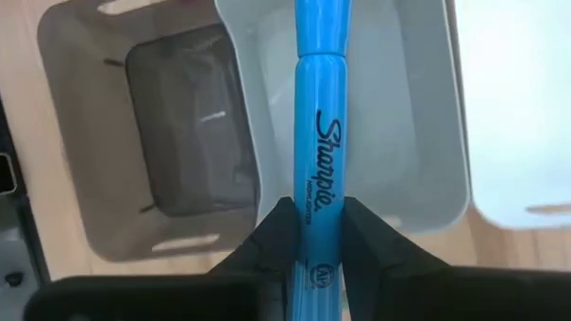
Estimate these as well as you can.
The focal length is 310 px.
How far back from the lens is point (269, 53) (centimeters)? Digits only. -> 27.5
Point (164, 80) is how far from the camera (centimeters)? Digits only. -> 29.5
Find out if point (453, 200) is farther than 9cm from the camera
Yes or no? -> yes
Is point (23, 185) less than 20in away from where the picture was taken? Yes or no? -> yes
